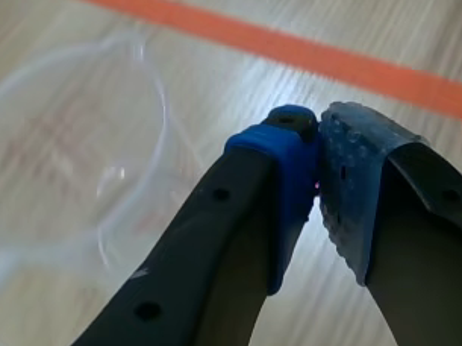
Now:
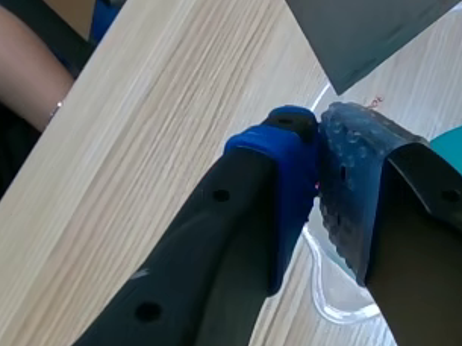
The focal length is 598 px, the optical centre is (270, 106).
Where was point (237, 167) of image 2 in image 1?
on the gripper
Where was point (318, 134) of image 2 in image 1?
on the gripper
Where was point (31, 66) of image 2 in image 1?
out of view
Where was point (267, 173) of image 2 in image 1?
on the gripper
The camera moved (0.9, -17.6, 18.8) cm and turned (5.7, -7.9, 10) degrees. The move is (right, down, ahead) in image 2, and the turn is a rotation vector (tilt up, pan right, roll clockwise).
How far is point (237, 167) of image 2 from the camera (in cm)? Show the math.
Same point in image 1: it moves with the camera, so can't triangulate
Depth by eye: about 9.9 cm
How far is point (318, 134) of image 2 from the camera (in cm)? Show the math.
Same point in image 1: it moves with the camera, so can't triangulate
Depth by eye: about 12.2 cm
